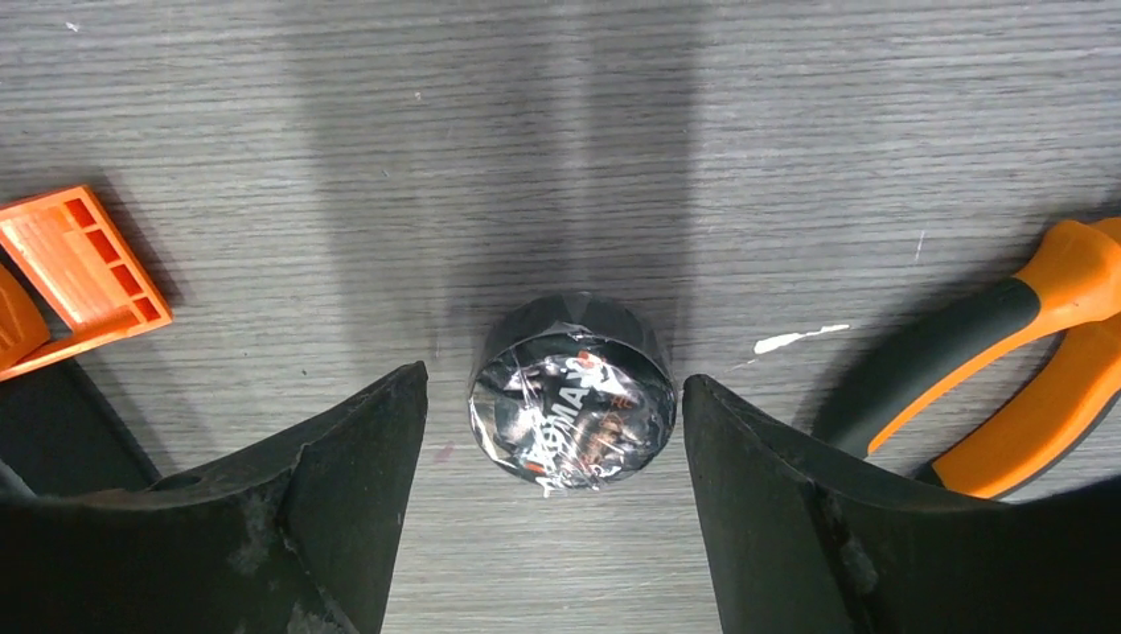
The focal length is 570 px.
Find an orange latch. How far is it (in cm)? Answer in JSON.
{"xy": [68, 250], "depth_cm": 13.1}
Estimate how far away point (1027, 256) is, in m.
0.144
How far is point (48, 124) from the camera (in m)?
0.127
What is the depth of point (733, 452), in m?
0.107
